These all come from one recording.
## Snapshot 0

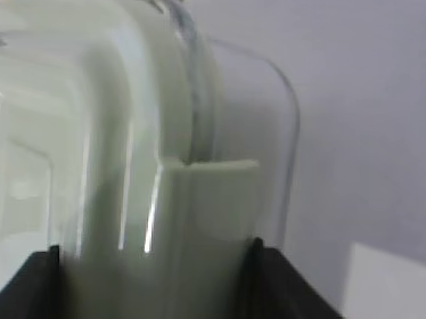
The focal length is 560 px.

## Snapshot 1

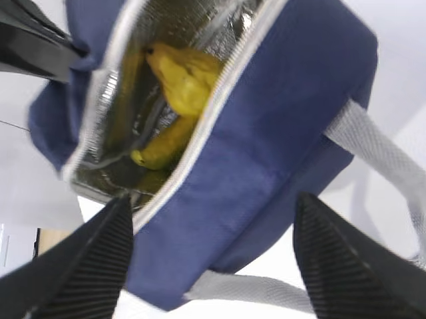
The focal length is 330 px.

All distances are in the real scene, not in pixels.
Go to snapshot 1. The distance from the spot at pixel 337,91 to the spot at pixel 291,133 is 2.5 cm.
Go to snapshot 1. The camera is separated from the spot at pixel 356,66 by 13.3 cm.
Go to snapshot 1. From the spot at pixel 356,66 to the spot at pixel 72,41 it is 18.9 cm.
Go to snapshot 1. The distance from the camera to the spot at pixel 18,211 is 117.9 cm.
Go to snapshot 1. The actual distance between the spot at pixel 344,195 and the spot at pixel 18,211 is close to 124.4 cm.
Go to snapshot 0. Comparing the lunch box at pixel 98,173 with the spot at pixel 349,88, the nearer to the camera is the lunch box at pixel 98,173.
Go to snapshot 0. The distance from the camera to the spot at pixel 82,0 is 11.4 cm.
